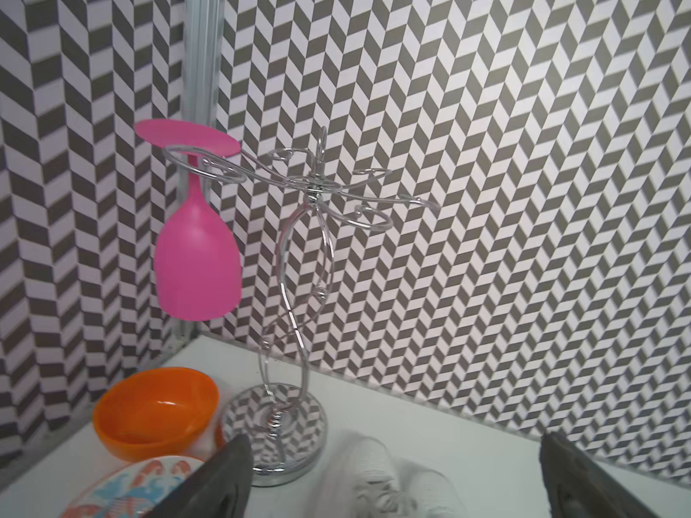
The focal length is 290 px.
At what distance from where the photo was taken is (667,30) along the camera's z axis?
1.095ft

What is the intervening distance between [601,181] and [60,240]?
0.700 metres

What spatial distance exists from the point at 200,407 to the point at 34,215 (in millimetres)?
272

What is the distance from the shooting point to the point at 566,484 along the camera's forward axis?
0.232 ft

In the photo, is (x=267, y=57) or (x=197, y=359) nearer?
(x=267, y=57)

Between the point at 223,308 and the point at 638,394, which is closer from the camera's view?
the point at 223,308

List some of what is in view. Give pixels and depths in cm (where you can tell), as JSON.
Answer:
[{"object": "orange bowl", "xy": [157, 410], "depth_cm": 41.5}, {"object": "chrome wire glass rack", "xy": [283, 429]}, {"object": "pink wine glass", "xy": [198, 264]}, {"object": "patterned plate", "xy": [138, 489], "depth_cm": 30.2}]

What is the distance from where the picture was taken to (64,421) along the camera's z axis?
16.03 inches

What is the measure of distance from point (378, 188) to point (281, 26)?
24.9cm

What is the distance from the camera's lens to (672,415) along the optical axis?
0.473 metres

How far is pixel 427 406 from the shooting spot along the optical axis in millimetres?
544

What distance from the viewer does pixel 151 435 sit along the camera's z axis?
38.6cm

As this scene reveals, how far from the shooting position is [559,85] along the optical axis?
1.230 ft

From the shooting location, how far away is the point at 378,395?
52.0cm

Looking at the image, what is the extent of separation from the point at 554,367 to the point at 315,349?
1.474 ft

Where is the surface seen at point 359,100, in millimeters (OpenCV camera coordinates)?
(24, -217, 435)

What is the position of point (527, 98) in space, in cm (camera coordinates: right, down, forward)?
(25.3, -20.8, 38.7)
